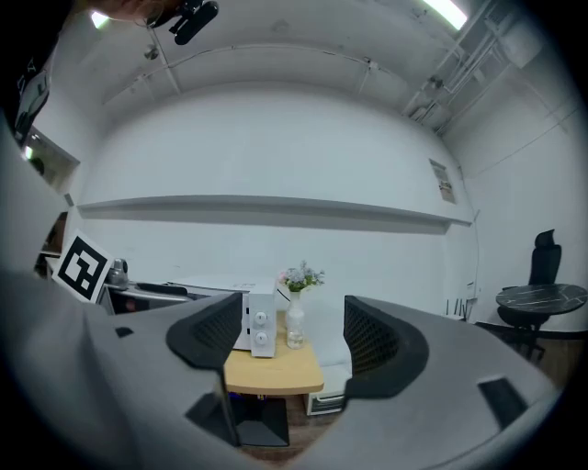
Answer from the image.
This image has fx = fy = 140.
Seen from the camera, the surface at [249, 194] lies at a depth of 84 cm.
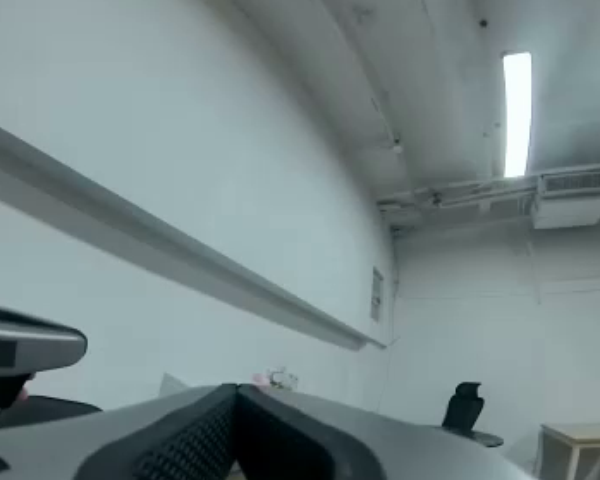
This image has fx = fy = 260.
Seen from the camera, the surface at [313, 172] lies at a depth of 189 cm.
